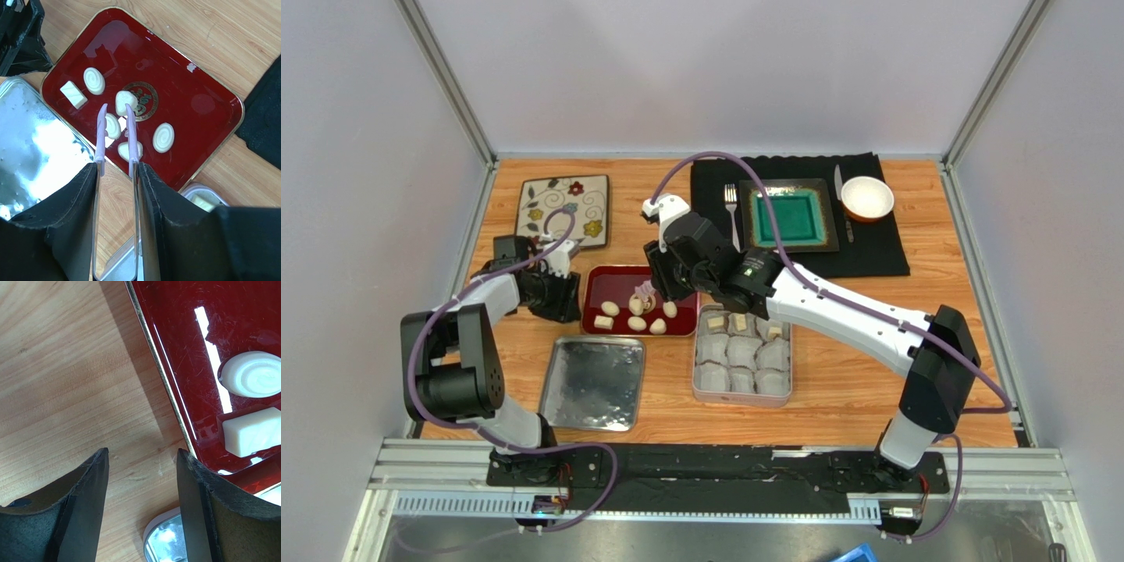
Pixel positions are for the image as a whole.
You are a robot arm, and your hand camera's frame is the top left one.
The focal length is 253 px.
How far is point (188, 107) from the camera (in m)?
0.333
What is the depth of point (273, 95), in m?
0.311
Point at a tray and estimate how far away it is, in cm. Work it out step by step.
Pixel: (198, 105)
Opposite edges: (69, 47), (210, 157)
Apparent size = sqrt((210 - 69)^2 + (157 - 47)^2) = 179 px
Actual size: about 24.4 cm
Depth = focal length * actual size / apparent size = 253 * 24.4 / 179 = 34.5 cm
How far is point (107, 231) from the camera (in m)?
0.343
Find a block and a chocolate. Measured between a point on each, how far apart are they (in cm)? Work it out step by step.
Block: pixel (73, 94), depth: about 34.6 cm
Chocolate: pixel (112, 125), depth: about 33.8 cm
Difference in the image plane: about 6.9 cm
Depth difference = 34.6 - 33.8 = 0.8 cm
Total distance = sqrt(difference in the image plane^2 + depth difference^2) = sqrt(6.9^2 + 0.8^2) = 6.9 cm
